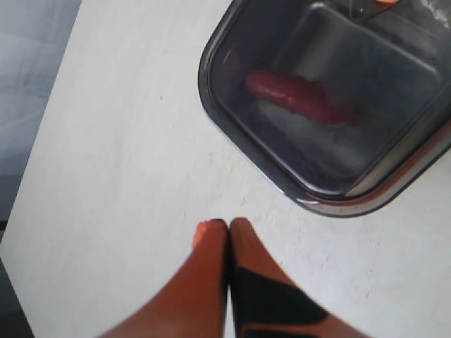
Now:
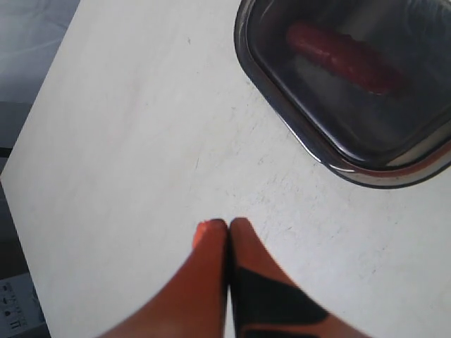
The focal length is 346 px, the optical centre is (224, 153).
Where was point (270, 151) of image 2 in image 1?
[250, 190]
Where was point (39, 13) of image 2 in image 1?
[20, 88]
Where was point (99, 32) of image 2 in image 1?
[78, 98]
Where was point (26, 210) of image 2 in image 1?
[27, 282]
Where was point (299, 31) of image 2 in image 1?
[256, 78]
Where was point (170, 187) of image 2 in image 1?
[163, 238]
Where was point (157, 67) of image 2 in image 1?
[136, 124]
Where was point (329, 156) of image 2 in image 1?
[296, 192]
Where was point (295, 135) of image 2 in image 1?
[265, 176]
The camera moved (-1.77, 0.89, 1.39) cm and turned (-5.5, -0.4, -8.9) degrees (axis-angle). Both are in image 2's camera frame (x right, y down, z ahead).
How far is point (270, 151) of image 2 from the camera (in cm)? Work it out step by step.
Match in image 1: (250, 190)
Lens distortion: small
Without the rotation = (250, 190) rotated by (5.5, 0.4, 8.9) degrees = (249, 161)
Disparity in x = 249 - 270 = -21 px
Pixels from centre = 249 - 224 = 25 px
Depth = (focal length * move right - pixels from centre * move ahead) / disparity = (346 * (-1.77) - 25 * 1.39) / (-21) = (-612.42 - 34.75) / (-21) = -647.17 / (-21) = 30.8 cm
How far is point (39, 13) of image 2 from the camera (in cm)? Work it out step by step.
Match in image 1: (20, 88)
Lens distortion: small
Without the rotation = (20, 88) rotated by (5.5, 0.4, 8.9) degrees = (33, 22)
Disparity in y = 22 - 13 = 9 px, too small to triangulate
Estimated depth: about 56.4 cm
